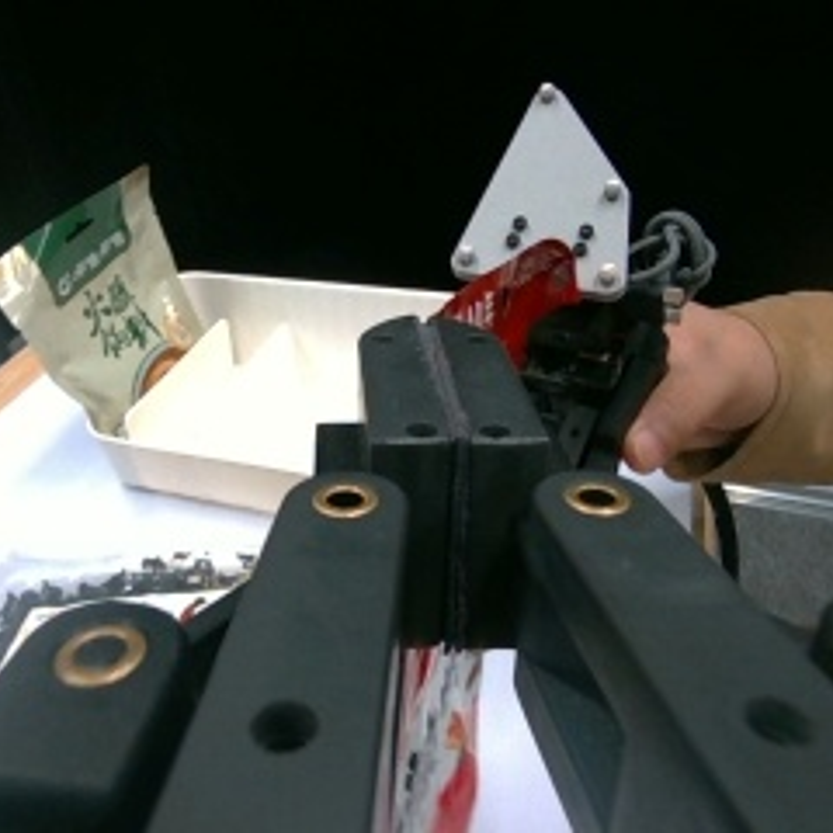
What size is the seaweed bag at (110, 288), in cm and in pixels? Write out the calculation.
Physical size ≈ 12.2 cm
Edge pixels: (59, 217), (169, 369)
Size in pixels = √((169 - 59)² + (369 - 217)²) = 188 px
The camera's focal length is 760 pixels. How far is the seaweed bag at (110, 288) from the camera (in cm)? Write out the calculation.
Distance = focal length · physical size / size in pixels = 760 · 12.2 / 188 = 49.3 cm
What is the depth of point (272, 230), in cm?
132.7
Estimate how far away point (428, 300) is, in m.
0.488
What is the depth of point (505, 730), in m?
0.344
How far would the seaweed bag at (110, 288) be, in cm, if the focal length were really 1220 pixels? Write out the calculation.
Distance = focal length · physical size / size in pixels = 1220 · 12.2 / 188 = 79.2 cm
